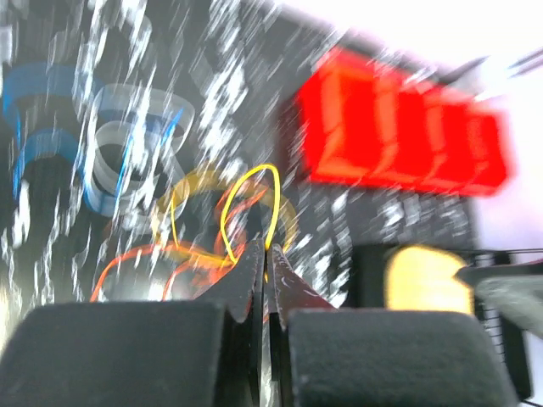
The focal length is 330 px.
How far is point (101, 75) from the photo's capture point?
399 millimetres

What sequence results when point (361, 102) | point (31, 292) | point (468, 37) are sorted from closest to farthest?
1. point (31, 292)
2. point (361, 102)
3. point (468, 37)

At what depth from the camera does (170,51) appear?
44.6 cm

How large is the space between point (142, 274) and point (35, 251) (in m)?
0.109

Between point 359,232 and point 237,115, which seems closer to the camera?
point 237,115

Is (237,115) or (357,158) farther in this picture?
(357,158)

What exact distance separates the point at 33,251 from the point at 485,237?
0.811 m

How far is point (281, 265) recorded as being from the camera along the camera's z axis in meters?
0.115

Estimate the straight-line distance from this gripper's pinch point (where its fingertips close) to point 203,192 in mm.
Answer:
302

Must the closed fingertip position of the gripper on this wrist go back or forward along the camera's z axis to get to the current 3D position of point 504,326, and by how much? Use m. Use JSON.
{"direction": "back", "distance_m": 0.116}

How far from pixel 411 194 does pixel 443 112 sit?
17.3 centimetres

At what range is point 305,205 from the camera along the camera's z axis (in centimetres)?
50.8

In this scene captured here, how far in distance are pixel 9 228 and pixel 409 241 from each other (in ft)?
1.923

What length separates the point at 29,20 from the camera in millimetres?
372

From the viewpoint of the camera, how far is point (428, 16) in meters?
0.604

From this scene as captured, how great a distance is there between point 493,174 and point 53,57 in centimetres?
78.0

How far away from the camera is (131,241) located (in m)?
0.384

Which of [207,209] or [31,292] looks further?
[207,209]

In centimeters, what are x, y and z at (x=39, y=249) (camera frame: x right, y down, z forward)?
(-24.4, 4.5, 34.2)

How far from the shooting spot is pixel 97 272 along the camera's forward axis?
1.193 feet

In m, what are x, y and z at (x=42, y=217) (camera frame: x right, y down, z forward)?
(-0.244, 0.012, 0.347)

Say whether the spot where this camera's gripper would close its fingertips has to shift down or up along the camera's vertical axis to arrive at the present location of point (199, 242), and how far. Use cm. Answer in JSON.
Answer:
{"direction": "down", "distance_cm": 2.6}

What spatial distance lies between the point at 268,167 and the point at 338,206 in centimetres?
13.6

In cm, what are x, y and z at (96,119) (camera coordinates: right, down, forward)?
(-20.9, -10.4, 38.8)

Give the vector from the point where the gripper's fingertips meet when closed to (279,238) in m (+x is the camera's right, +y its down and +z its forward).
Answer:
(0.012, 0.027, 0.328)

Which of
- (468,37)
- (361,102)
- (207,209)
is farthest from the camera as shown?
(468,37)

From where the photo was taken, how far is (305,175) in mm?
518
